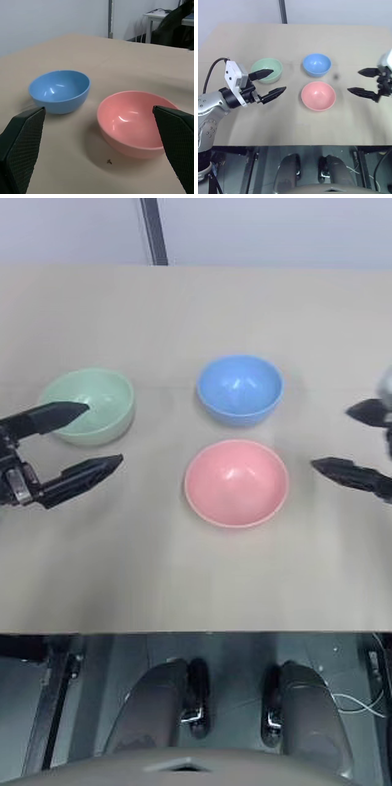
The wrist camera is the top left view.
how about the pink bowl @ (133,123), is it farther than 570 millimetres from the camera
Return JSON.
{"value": false}
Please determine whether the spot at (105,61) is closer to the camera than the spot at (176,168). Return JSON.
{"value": false}
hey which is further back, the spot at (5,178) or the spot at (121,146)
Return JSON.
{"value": "spot at (121,146)"}
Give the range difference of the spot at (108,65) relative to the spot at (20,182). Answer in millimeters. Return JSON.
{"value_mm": 483}
